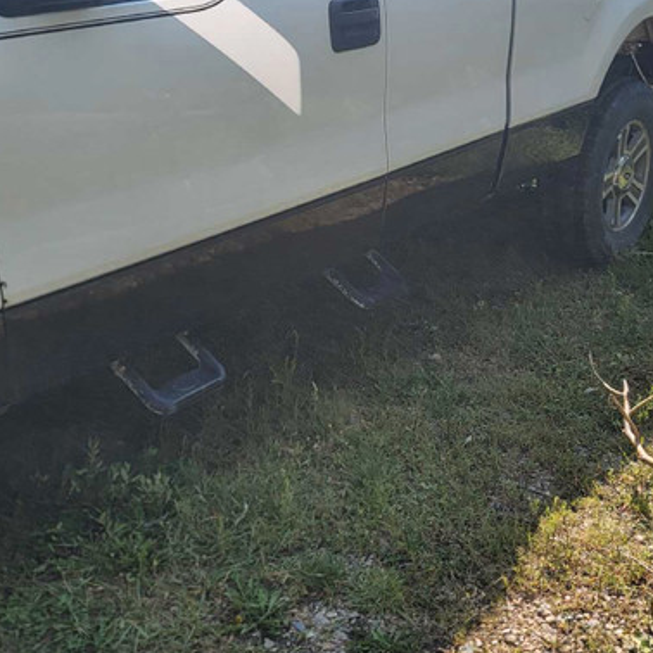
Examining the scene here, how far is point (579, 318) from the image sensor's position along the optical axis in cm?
476

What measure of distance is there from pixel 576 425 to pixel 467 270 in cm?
147

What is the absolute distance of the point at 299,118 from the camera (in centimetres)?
329

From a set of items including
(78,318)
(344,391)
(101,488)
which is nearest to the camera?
(78,318)

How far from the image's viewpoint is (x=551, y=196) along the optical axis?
4.97 meters

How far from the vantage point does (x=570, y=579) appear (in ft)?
10.3

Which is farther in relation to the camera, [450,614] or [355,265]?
[355,265]

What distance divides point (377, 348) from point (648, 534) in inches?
56.4

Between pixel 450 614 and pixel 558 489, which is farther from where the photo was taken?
pixel 558 489

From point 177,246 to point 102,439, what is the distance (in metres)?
0.97

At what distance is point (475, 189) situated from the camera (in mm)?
4304

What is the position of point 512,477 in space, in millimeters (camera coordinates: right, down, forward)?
(593, 481, 3635)

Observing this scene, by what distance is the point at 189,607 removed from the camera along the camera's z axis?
2.99 meters

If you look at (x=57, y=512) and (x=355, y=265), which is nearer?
(x=57, y=512)

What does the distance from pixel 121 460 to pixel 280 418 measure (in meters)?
0.57

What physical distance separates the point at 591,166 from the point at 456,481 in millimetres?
1924

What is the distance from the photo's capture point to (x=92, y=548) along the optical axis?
3172 millimetres

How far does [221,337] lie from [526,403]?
1.17 m

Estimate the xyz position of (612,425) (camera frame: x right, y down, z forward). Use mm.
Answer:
(995, 344, 3952)

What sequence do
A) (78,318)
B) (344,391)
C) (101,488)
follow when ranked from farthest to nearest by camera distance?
(344,391), (101,488), (78,318)

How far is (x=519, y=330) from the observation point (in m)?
4.65

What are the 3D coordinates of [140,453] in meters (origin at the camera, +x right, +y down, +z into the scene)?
(-0.60, 0.41, 3.69)

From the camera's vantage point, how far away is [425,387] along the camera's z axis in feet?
13.6
